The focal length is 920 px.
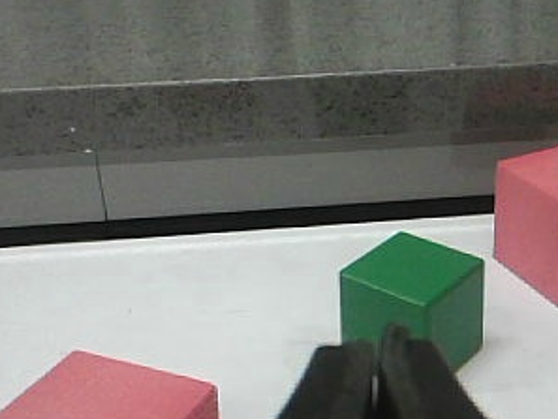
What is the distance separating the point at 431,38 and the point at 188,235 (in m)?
0.188

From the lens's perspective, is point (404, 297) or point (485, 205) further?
point (485, 205)

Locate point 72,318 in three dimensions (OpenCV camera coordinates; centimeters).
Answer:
(-10.2, 5.4, 47.9)

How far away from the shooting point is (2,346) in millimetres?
462

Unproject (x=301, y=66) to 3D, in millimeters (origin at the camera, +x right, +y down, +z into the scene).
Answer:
(13, -80, 518)

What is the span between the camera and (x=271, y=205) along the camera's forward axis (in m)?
0.551

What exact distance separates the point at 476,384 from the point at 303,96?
0.620ft

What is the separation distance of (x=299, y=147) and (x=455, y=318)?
0.549 feet

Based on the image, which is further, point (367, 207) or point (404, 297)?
point (367, 207)

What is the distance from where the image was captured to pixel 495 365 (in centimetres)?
41.8

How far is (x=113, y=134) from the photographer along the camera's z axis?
0.520 metres

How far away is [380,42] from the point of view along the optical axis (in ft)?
1.815

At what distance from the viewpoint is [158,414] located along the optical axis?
31.7 centimetres

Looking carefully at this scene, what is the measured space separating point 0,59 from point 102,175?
9.3 cm

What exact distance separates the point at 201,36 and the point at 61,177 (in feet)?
0.405

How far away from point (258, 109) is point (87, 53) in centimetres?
11.7

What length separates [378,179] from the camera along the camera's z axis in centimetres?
54.3

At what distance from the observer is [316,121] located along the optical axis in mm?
517

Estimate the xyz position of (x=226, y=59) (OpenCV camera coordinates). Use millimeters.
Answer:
(-30, -87, 539)

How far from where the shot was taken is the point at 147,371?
13.32 inches
